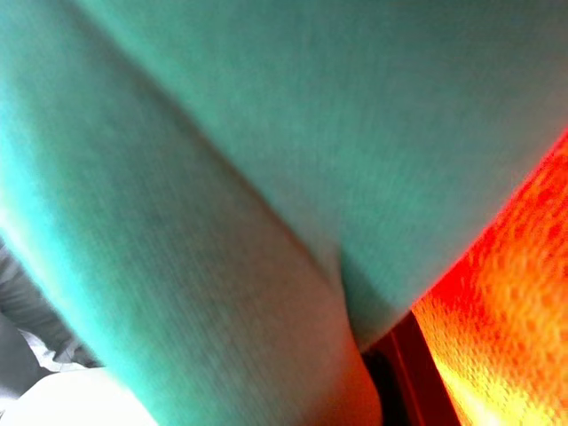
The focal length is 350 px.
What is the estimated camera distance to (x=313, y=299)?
0.056m

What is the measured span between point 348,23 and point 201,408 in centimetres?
6.0

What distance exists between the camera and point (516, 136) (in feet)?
0.186

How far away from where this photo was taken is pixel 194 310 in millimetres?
50

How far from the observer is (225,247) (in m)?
0.052

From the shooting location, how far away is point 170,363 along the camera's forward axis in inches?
2.02

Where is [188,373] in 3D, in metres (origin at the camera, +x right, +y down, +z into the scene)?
(-0.013, 0.024, 0.051)

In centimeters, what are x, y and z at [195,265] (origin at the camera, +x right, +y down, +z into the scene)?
(-1.2, 0.8, 5.0)

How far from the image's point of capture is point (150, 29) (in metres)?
0.047

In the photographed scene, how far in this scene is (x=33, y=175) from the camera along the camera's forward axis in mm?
48

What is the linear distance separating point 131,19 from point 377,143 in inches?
1.53

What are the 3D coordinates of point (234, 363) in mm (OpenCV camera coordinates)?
(-7, 22, 51)

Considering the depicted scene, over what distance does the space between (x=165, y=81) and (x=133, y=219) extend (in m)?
0.020

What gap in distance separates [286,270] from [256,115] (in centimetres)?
2.4

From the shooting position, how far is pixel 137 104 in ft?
0.162

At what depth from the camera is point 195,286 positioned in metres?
0.050

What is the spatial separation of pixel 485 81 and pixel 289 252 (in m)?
0.039

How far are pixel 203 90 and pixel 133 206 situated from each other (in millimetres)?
19
